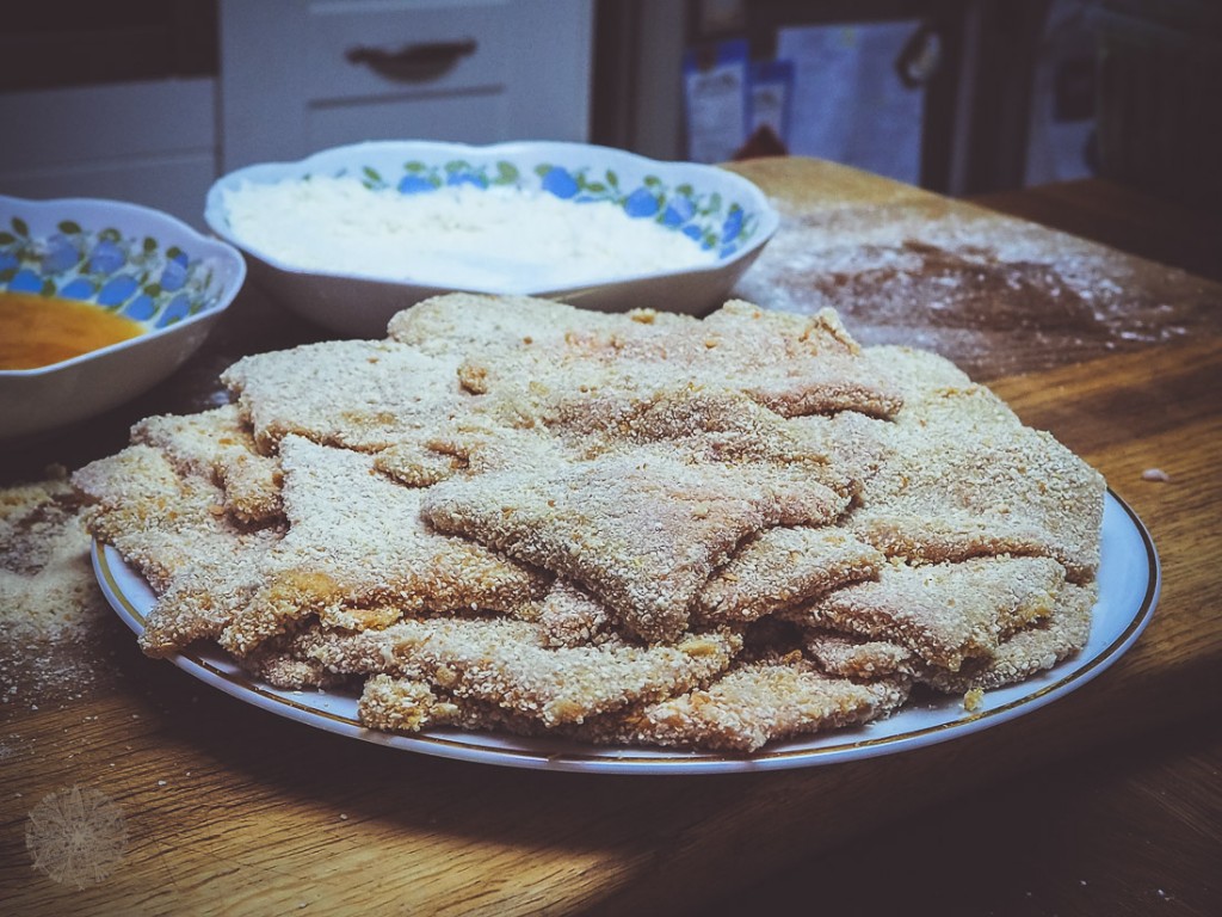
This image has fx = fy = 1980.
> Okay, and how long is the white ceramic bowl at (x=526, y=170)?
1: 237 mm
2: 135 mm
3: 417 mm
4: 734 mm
1: 237 mm
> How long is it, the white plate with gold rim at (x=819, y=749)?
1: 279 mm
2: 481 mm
1: 279 mm
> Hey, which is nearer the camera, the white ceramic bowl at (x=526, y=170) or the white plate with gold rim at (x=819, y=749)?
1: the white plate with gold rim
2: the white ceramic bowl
1: the white plate with gold rim
